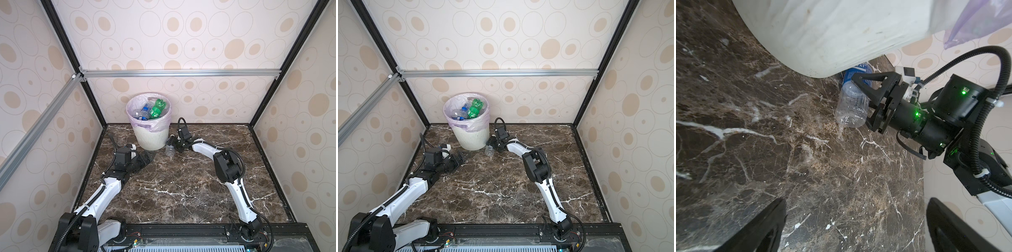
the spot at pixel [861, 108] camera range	26.4 centimetres
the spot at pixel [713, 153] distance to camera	16.5 centimetres
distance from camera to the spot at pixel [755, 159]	19.2 centimetres
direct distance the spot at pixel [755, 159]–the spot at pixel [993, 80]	90.0 centimetres
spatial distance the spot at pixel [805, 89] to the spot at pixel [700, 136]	14.3 centimetres
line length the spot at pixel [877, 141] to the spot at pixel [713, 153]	34.3 centimetres
